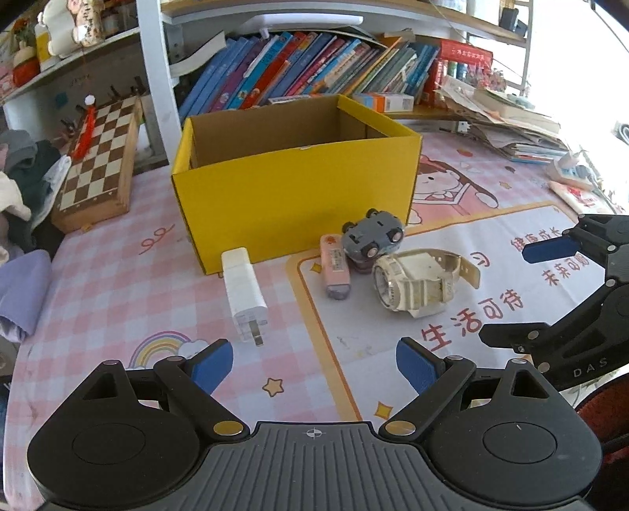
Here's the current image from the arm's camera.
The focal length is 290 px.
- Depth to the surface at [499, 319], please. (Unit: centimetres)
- 24.6 centimetres
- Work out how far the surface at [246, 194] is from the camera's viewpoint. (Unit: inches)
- 9.7 inches
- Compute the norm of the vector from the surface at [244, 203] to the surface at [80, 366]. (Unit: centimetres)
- 23.5 centimetres
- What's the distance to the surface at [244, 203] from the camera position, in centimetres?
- 25.2 centimetres
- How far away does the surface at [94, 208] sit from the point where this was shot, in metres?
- 0.354 metres
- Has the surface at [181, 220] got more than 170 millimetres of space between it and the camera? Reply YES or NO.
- YES
